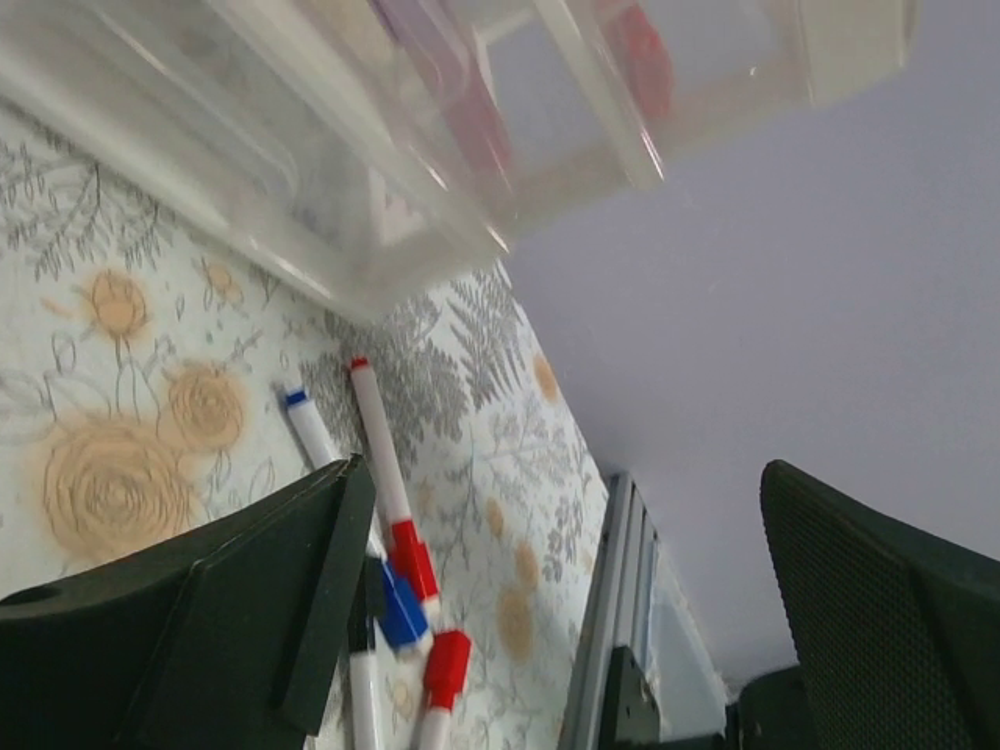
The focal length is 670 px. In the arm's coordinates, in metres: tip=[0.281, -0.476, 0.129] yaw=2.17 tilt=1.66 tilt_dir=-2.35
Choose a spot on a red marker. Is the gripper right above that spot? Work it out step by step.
Red marker: pixel (413, 563)
Going straight down, the gripper lands at: (173, 598)
Error right in the image ≈ 0.078 m
Error up in the image ≈ 0.061 m
Image right, in the arm's axes = (cos(yaw), sin(yaw)) = (cos(2.17), sin(2.17)) = (-0.564, 0.826)
Image up, in the arm's axes = (-sin(yaw), cos(yaw)) = (-0.826, -0.564)
Move = error right × image right + error up × image up = 0.078 × (-0.564, 0.826) + 0.061 × (-0.826, -0.564) = (-0.094, 0.030) m
Goal = tip + move = (0.281, -0.476) + (-0.094, 0.030) = (0.187, -0.446) m
Distance to move = √((-0.094)² + 0.030²) = 0.099 m
Lined up (within 0.02 m)? 0.099 ≥ 0.02, so no
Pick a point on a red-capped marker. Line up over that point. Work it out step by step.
Red-capped marker: pixel (449, 657)
Going straight down, the gripper lands at: (173, 598)
Error right in the image ≈ 0.113 m
Error up in the image ≈ 0.040 m, after correcting for the viewing angle (in raw pixels, the point is below the landing spot)
Image right, in the arm's axes = (cos(yaw), sin(yaw)) = (cos(2.17), sin(2.17)) = (-0.564, 0.826)
Image up, in the arm's axes = (-sin(yaw), cos(yaw)) = (-0.826, -0.564)
Move = error right × image right + error up × image up = 0.113 × (-0.564, 0.826) + 0.040 × (-0.826, -0.564) = (-0.097, 0.071) m
Goal = tip + move = (0.281, -0.476) + (-0.097, 0.071) = (0.184, -0.405) m
Distance to move = √((-0.097)² + 0.071²) = 0.120 m
Lined up before the move (within 0.02 m)? 0.120 ≥ 0.02, so no
